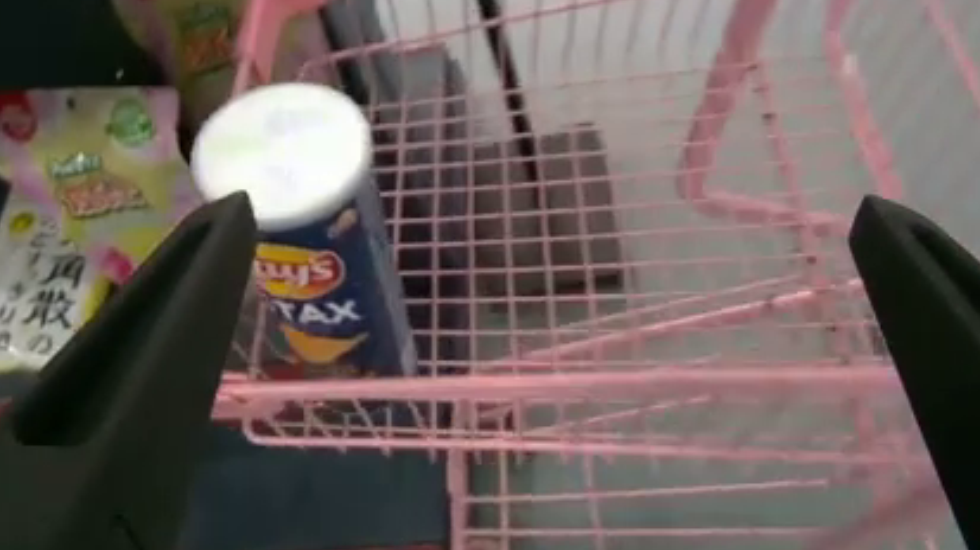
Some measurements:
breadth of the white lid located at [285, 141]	69 mm
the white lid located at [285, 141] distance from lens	310 mm
